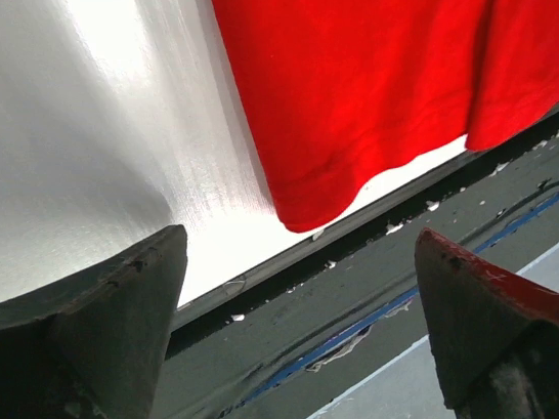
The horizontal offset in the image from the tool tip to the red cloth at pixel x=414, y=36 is 4.2 centimetres right.
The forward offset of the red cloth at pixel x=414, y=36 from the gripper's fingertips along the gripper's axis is 5.9 centimetres.
